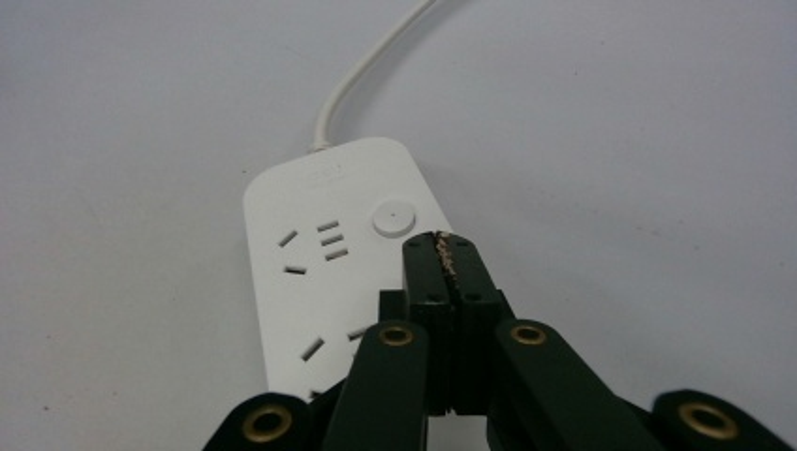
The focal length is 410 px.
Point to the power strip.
(311, 273)

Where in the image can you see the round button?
(393, 220)

